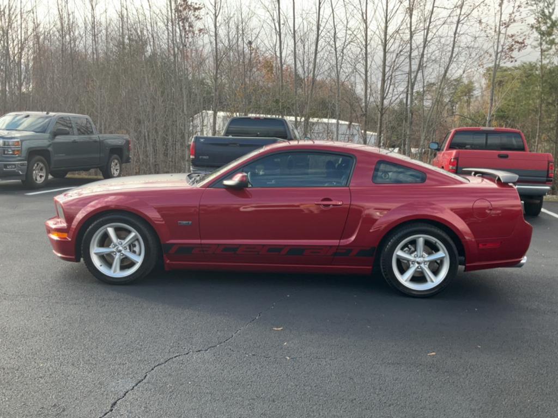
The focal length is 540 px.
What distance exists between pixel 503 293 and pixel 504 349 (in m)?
1.55

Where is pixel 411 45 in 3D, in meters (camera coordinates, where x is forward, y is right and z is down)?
(15.94, 3.90, -4.83)

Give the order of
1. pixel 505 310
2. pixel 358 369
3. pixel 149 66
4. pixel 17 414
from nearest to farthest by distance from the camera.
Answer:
pixel 17 414 → pixel 358 369 → pixel 505 310 → pixel 149 66

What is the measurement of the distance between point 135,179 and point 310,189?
2.03m

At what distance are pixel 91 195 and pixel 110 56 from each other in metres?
15.4

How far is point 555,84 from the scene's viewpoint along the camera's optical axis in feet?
63.4

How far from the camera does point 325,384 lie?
10.9 feet

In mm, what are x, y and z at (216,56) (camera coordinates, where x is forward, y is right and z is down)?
(16781, -1937, -4746)

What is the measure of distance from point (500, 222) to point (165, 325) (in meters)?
3.16

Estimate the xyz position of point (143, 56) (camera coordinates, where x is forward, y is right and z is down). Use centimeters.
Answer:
(1781, -446, -502)

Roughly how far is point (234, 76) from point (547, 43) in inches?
427

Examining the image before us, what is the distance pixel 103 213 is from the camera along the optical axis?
524 centimetres

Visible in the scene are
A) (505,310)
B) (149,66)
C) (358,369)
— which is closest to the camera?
(358,369)

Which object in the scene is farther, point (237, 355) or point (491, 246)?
point (491, 246)

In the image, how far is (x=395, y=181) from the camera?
5215 mm

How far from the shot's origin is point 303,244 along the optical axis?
16.8ft

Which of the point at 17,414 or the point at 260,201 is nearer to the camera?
the point at 17,414

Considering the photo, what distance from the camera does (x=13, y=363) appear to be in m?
3.49

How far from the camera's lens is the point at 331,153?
5.30 m

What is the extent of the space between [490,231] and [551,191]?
16515mm

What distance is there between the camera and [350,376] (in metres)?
3.45

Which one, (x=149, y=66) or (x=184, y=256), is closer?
(x=184, y=256)

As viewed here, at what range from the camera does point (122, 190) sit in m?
5.29
